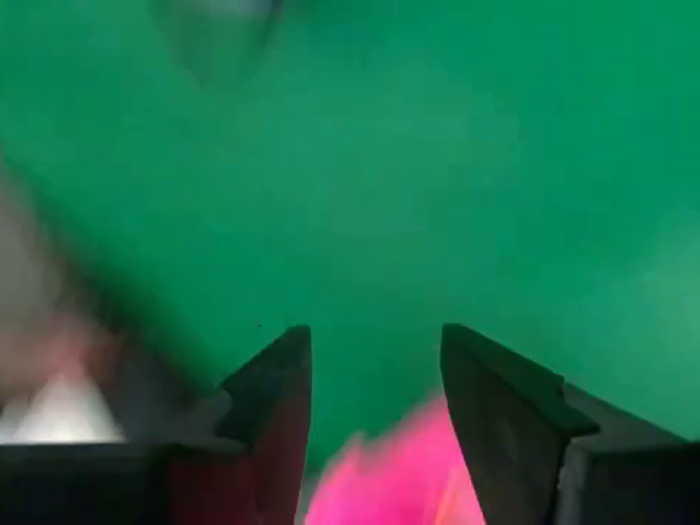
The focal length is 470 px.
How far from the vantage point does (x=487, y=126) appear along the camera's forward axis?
0.271 metres

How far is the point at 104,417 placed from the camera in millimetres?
432

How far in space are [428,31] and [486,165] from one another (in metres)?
0.086

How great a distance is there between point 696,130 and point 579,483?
24.4 cm

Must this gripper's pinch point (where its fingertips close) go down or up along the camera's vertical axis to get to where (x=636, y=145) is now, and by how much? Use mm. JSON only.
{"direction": "up", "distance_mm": 79}

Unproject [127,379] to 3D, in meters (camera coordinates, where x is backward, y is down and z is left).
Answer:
(-0.423, 0.106, 0.202)

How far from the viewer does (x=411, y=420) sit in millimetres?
313

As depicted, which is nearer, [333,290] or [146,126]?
[333,290]

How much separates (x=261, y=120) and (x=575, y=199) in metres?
0.208

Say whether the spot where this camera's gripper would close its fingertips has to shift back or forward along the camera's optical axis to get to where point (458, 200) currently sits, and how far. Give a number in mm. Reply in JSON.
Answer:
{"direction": "forward", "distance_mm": 174}

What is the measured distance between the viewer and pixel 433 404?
308mm

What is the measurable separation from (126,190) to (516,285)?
316 mm

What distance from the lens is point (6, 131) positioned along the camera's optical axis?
0.447m

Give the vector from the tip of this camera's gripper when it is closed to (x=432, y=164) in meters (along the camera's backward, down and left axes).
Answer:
(-0.178, -0.078, -0.041)

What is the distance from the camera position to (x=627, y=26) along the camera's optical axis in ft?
0.781

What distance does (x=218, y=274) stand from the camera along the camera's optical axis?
0.365 metres

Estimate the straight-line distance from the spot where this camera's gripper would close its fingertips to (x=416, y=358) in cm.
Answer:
20.7

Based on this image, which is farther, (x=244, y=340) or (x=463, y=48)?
(x=244, y=340)

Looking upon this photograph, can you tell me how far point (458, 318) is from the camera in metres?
0.293

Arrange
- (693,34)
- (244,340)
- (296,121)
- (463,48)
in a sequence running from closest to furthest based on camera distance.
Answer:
(693,34) < (463,48) < (296,121) < (244,340)

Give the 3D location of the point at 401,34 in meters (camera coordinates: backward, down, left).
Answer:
(-0.283, -0.137, -0.031)

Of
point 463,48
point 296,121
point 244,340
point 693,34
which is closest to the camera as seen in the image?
point 693,34

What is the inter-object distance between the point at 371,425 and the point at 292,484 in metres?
0.260

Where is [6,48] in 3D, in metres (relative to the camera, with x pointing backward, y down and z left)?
(-0.430, -0.199, 0.320)

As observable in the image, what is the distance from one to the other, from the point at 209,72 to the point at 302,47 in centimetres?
7.8

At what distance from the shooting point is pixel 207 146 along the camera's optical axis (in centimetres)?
35.1

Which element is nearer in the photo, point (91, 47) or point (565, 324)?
point (565, 324)
